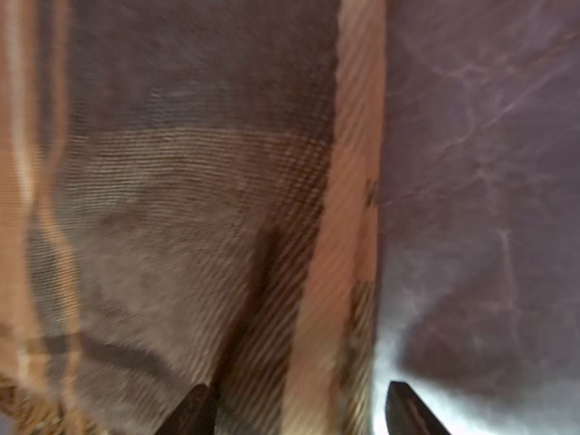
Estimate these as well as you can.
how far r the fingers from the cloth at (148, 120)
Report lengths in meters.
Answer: It measures 0.098 m.
